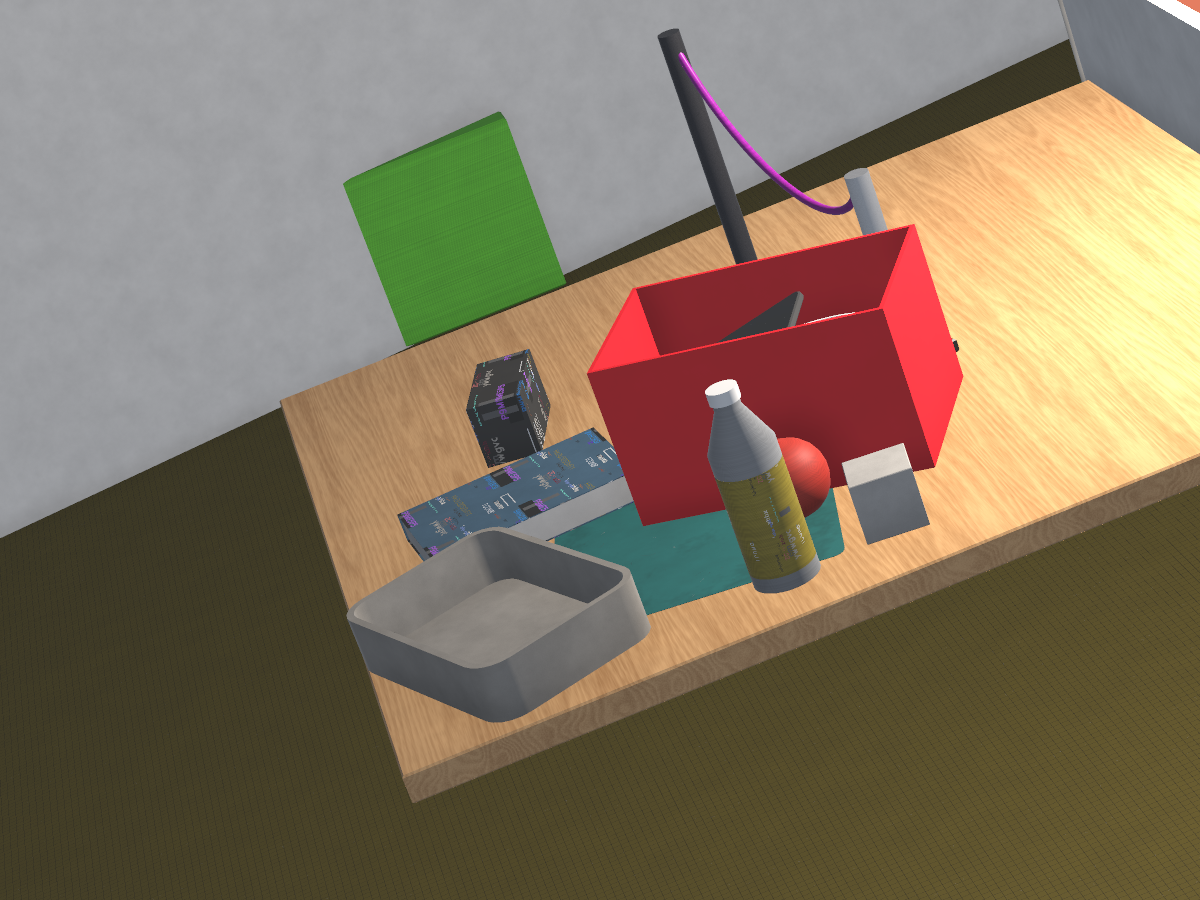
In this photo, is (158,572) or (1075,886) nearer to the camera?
(1075,886)

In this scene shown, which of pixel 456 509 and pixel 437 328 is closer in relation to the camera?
pixel 456 509

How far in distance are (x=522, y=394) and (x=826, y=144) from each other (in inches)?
132.30

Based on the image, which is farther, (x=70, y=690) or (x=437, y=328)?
(x=437, y=328)

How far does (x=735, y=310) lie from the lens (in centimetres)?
332.3

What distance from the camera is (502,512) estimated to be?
330.0 cm

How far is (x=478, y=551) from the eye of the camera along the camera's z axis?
3.210 m

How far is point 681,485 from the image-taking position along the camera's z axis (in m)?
3.203

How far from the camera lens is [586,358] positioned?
3.701 m

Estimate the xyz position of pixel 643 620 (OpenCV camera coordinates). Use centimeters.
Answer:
(4.0, 15.5, 301.0)

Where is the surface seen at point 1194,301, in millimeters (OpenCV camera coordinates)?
(590, -147, 3278)

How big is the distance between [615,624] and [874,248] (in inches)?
20.28

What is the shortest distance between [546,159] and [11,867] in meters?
2.096

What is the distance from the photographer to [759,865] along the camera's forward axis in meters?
4.278

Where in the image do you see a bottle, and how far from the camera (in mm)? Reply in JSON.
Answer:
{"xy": [758, 495], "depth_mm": 2960}

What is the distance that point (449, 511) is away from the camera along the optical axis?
334.8 cm

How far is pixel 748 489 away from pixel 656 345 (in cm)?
43.5

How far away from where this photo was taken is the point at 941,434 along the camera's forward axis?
10.421 ft

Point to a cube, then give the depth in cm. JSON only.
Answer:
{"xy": [885, 493], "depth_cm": 300.9}
